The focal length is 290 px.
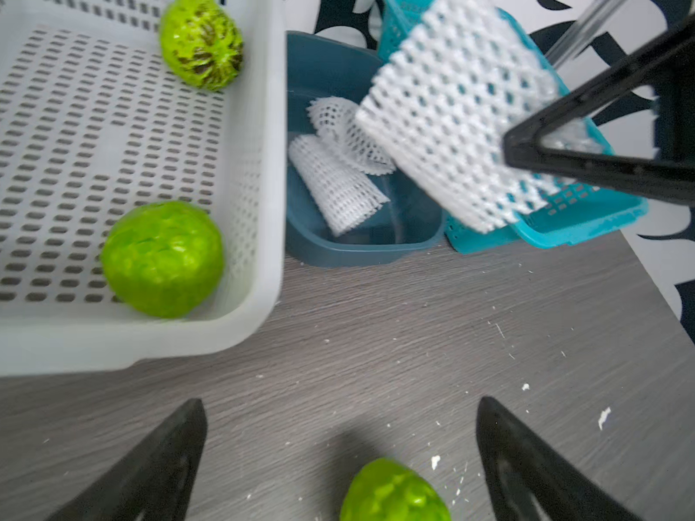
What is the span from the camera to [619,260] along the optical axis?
0.501 metres

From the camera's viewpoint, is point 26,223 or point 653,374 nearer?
point 26,223

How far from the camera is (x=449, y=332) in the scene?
1.025 ft

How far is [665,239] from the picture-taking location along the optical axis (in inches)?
20.97

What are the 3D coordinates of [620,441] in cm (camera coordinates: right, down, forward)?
(30.4, 18.9, 34.5)

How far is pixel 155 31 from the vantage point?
0.290m

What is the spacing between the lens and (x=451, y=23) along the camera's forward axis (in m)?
0.117

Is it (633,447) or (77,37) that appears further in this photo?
(633,447)

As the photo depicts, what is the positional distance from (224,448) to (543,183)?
243 millimetres

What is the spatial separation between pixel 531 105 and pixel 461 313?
0.238m

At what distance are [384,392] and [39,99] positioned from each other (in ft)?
1.248

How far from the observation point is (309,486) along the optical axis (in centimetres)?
21.3

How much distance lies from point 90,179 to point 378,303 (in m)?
0.271

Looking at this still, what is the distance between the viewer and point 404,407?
26.3 centimetres

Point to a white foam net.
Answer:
[456, 131]

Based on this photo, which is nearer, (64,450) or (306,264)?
(64,450)

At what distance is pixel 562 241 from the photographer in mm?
268

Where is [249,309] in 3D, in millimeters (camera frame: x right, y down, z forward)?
(-48, 22, 141)
